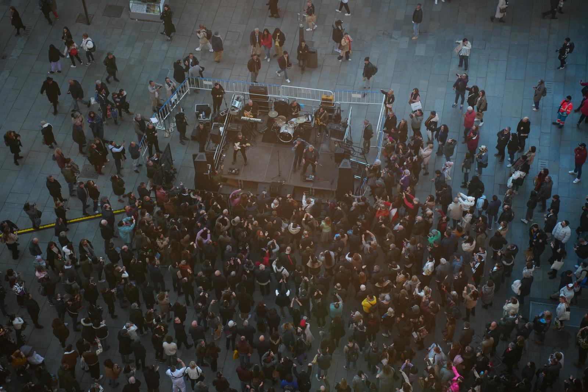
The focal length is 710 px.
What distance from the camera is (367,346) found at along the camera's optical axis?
21.2 metres

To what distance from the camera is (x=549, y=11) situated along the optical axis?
3078 centimetres

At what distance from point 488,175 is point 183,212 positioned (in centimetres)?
1098

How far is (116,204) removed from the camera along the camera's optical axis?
25.3 m

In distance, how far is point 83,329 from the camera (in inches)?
790

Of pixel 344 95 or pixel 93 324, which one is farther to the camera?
pixel 344 95

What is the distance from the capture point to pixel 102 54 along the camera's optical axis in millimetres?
30797

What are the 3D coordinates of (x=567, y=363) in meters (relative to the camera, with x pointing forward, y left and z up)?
(20.55, -7.87, -4.81)

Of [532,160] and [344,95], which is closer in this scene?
[532,160]

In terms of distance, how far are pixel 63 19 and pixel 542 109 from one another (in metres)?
21.1

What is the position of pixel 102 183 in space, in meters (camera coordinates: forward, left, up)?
(25.97, 6.96, 0.45)

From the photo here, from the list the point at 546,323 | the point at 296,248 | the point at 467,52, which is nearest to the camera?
the point at 546,323

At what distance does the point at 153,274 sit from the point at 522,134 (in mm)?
13932

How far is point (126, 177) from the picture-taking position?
85.9 feet

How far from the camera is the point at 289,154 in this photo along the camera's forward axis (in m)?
26.7

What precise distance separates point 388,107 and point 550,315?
10.5 metres

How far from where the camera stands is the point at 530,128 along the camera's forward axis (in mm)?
27109

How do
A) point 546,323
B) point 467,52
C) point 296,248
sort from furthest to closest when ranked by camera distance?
point 467,52 > point 296,248 > point 546,323

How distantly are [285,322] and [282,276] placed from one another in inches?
53.2

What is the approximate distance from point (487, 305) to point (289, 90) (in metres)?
12.3

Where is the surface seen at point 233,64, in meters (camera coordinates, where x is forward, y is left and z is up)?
(30.38, 2.59, 5.59)

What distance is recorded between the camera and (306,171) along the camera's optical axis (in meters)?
26.0

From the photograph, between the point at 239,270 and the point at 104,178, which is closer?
the point at 239,270
